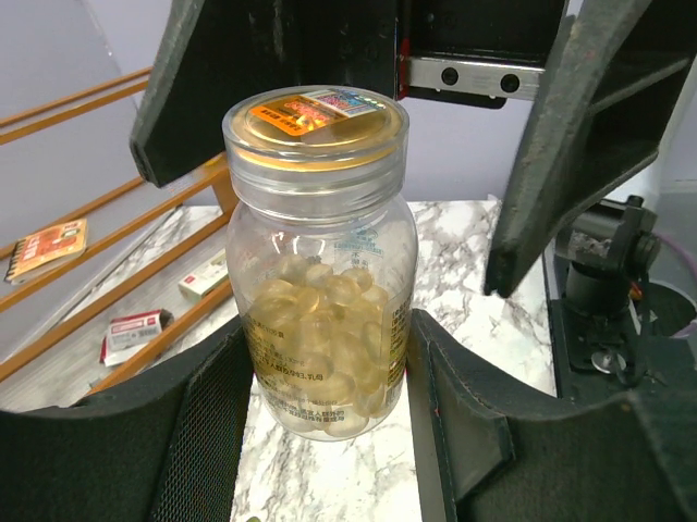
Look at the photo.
Operator: In this picture, how far from the camera is the surface at (341, 251), in millimetres? Digits only.
Robot: 92
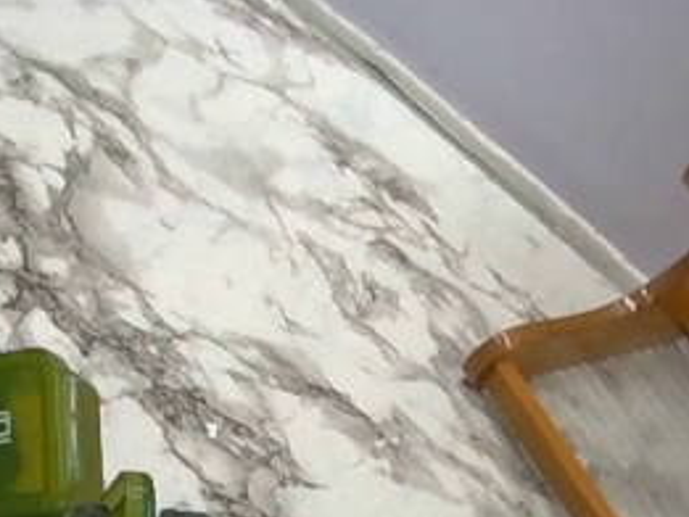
Operator: In this picture, how far from the camera is the surface at (143, 394), in millimetres? Digits only.
Robot: 463
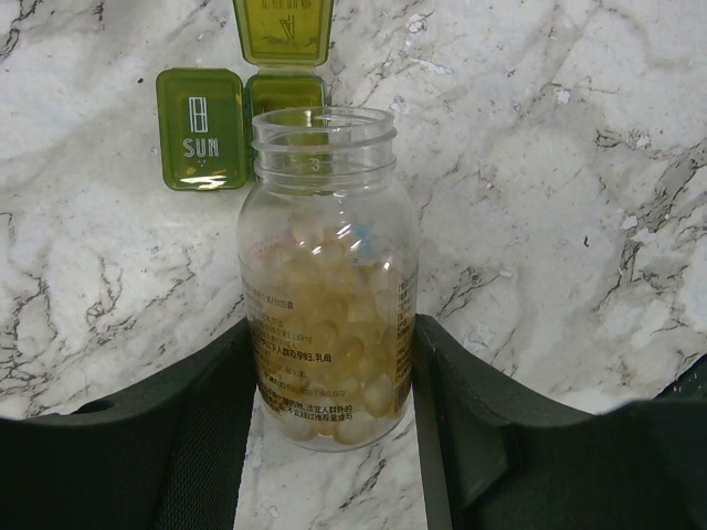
Operator: In this picture, how far from the camera is the surface at (340, 80), in millimetres? Digits only.
Robot: 175
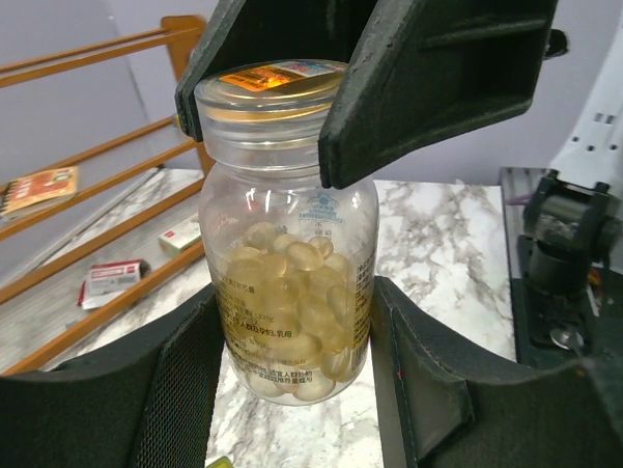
Operator: In this picture, how far from the camera is the surface at (484, 99), in millimetres? Digits only.
Robot: 117
